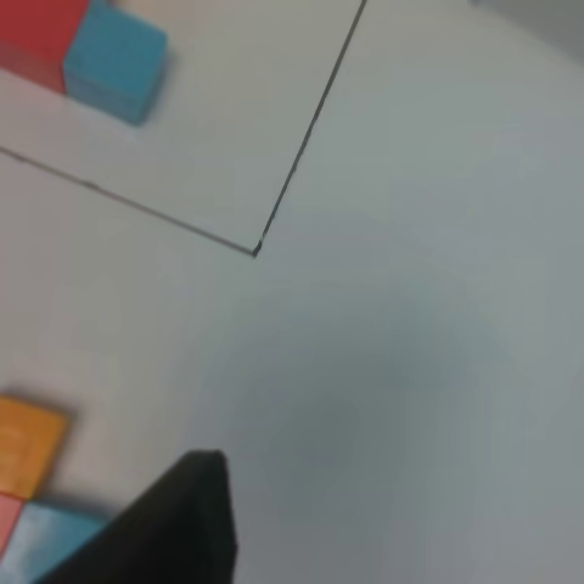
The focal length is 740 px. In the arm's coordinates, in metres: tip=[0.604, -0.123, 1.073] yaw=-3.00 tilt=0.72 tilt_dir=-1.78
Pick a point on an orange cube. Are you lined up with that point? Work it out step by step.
Orange cube: pixel (31, 428)
Where the gripper would land, going straight down: (208, 494)
Error right in the image ≈ -0.087 m
Error up in the image ≈ 0.030 m
Image right, in the arm's axes = (cos(yaw), sin(yaw)) = (cos(-3.00), sin(-3.00)) = (-0.990, -0.141)
Image up, in the arm's axes = (-sin(yaw), cos(yaw)) = (0.141, -0.990)
Move = error right × image right + error up × image up = -0.087 × (-0.990, -0.141) + 0.030 × (0.141, -0.990) = (0.090, -0.017) m
Target = tip + move = (0.604, -0.123) + (0.090, -0.017) = (0.694, -0.140) m
Distance to move = √(0.090² + (-0.017)²) = 0.092 m
Lined up (within 0.02 m)? 0.092 ≥ 0.02, so no
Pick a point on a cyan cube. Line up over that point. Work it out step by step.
Cyan cube: pixel (114, 61)
Where the gripper would land, going straight down: (208, 494)
Error right in the image ≈ -0.066 m
Error up in the image ≈ 0.223 m
Image right, in the arm's axes = (cos(yaw), sin(yaw)) = (cos(-3.00), sin(-3.00)) = (-0.990, -0.141)
Image up, in the arm's axes = (-sin(yaw), cos(yaw)) = (0.141, -0.990)
Move = error right × image right + error up × image up = -0.066 × (-0.990, -0.141) + 0.223 × (0.141, -0.990) = (0.097, -0.211) m
Target = tip + move = (0.604, -0.123) + (0.097, -0.211) = (0.701, -0.334) m
Distance to move = √(0.097² + (-0.211)²) = 0.232 m
Lined up to begin with (within 0.02 m)? 0.232 ≥ 0.02, so no
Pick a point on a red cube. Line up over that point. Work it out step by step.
Red cube: pixel (39, 29)
Where the gripper would land, going straight down: (208, 494)
Error right in the image ≈ -0.104 m
Error up in the image ≈ 0.232 m
Image right, in the arm's axes = (cos(yaw), sin(yaw)) = (cos(-3.00), sin(-3.00)) = (-0.990, -0.141)
Image up, in the arm's axes = (-sin(yaw), cos(yaw)) = (0.141, -0.990)
Move = error right × image right + error up × image up = -0.104 × (-0.990, -0.141) + 0.232 × (0.141, -0.990) = (0.136, -0.215) m
Target = tip + move = (0.604, -0.123) + (0.136, -0.215) = (0.740, -0.338) m
Distance to move = √(0.136² + (-0.215)²) = 0.254 m
Lined up to begin with (within 0.02 m)? 0.254 ≥ 0.02, so no
